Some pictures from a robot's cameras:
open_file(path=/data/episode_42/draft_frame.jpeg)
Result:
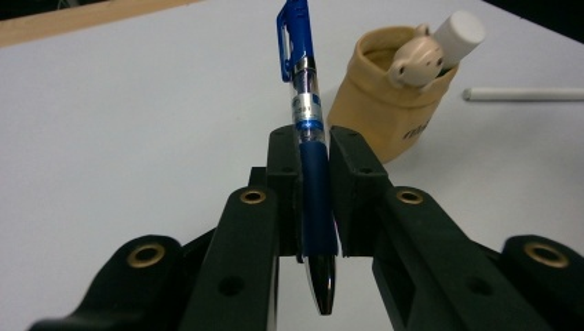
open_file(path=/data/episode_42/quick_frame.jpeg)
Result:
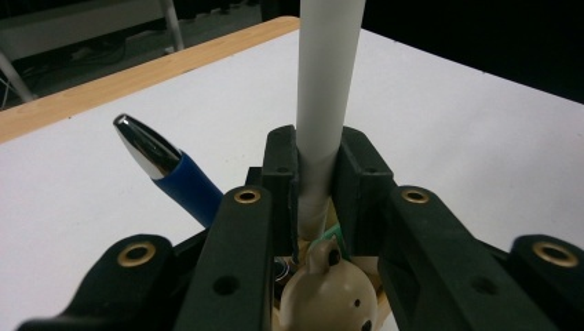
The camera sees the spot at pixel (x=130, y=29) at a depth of 188.6 centimeters.
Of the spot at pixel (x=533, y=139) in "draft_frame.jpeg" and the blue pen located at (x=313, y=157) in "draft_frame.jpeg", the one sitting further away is the spot at pixel (x=533, y=139) in "draft_frame.jpeg".
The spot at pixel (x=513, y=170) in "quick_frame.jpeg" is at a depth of 25.3 centimeters.
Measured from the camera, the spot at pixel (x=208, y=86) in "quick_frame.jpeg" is 34.2 centimeters away.
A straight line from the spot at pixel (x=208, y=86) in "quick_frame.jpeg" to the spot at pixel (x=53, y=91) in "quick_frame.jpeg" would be 162.0 centimeters long.
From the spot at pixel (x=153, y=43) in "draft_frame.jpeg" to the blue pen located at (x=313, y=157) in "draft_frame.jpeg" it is 30.8 centimeters.
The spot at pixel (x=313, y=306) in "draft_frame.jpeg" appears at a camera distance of 17.5 centimeters.
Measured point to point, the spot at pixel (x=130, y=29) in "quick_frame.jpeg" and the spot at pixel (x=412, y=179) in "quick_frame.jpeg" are 217.5 centimeters apart.
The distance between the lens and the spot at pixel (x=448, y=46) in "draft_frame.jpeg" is 18.5 centimeters.
